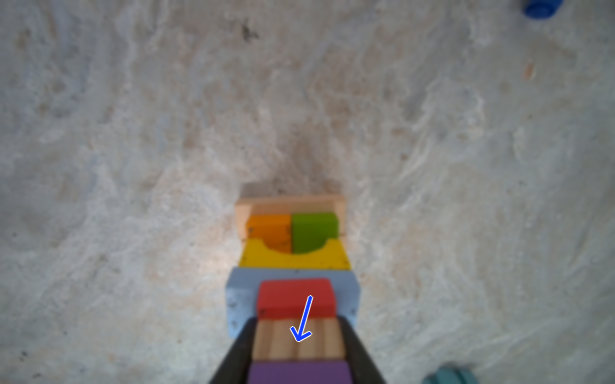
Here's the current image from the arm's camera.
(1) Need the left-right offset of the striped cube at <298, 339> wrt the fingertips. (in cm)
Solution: right by 0.2 cm
